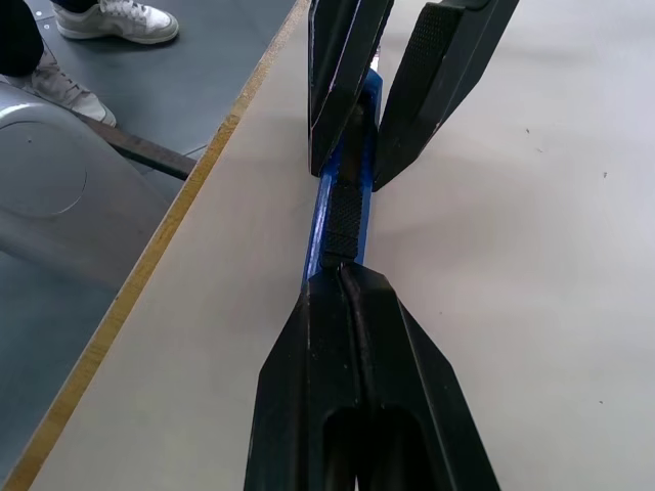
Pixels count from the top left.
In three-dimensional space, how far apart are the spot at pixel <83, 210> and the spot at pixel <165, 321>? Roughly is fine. 9 inches.
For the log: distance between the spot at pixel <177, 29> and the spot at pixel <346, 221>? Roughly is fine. 43 inches.
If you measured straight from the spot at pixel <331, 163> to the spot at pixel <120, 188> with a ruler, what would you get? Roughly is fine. 10 inches.
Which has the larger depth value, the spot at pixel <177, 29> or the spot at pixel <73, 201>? The spot at pixel <177, 29>.
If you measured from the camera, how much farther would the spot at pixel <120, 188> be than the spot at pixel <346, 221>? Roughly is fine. 8 inches.
